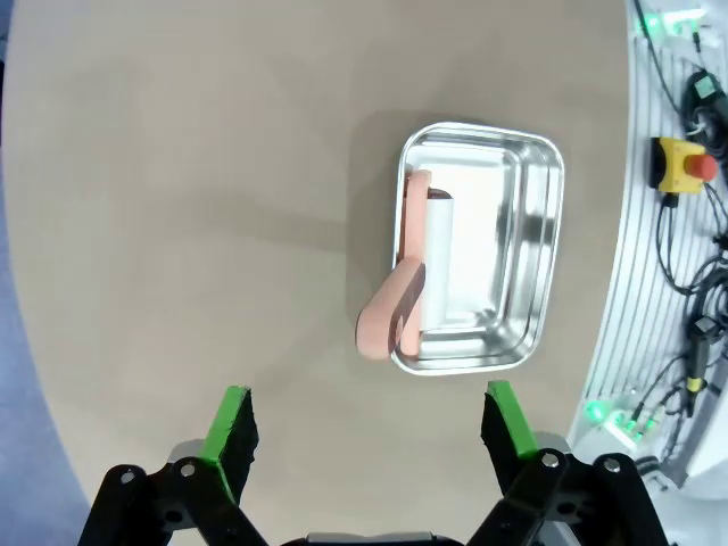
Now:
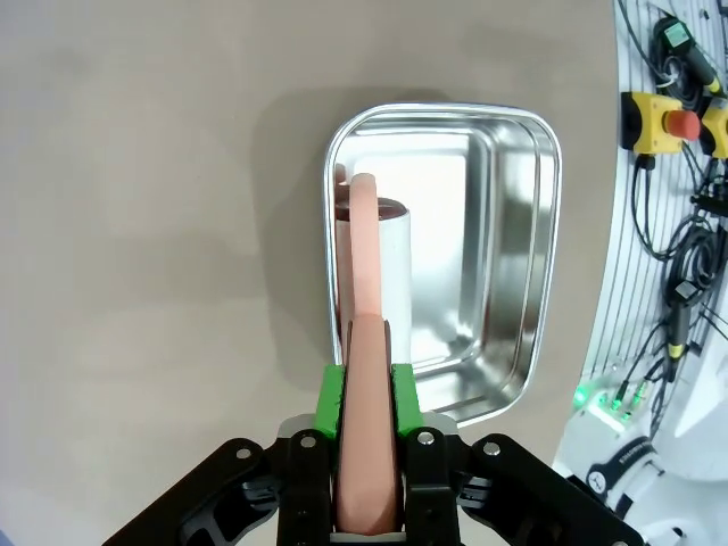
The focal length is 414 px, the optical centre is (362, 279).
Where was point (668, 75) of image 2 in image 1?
[695, 124]
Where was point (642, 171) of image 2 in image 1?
[667, 208]
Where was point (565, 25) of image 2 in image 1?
[586, 76]
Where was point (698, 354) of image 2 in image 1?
[717, 394]
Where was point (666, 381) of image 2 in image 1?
[683, 414]
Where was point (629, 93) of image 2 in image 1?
[658, 138]
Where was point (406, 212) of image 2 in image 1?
[450, 198]
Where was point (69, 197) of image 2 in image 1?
[212, 159]
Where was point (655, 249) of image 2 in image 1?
[678, 283]
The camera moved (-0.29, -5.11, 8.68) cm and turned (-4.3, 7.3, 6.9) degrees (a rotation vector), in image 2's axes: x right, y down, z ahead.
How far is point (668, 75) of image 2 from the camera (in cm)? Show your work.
Same point in image 1: (695, 124)
Lens distortion: too large to triangulate
Depth ≈ 41.3 cm
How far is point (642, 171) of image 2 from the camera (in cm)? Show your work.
Same point in image 1: (667, 208)
Lens distortion: too large to triangulate
Depth ≈ 48.0 cm
